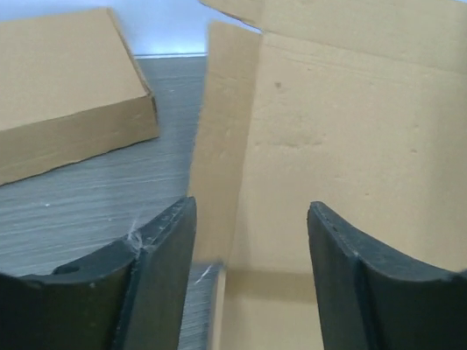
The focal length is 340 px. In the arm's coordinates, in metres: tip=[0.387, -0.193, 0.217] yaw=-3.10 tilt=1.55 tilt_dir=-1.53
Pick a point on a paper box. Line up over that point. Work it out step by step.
Paper box: pixel (63, 97)
Where the gripper would land: (215, 318)
Error right in the image ≈ -0.177 m
Error up in the image ≈ 0.194 m
Image right, in the arm's axes = (cos(yaw), sin(yaw)) = (cos(-3.10), sin(-3.10)) = (-0.999, -0.042)
Image up, in the arm's axes = (-sin(yaw), cos(yaw)) = (0.042, -0.999)
Move = error right × image right + error up × image up = -0.177 × (-0.999, -0.042) + 0.194 × (0.042, -0.999) = (0.185, -0.186) m
Target = tip + move = (0.387, -0.193) + (0.185, -0.186) = (0.572, -0.379) m
Length of the move = √(0.185² + (-0.186)²) = 0.262 m
Lined up before the move (within 0.02 m)? 0.262 ≥ 0.02, so no
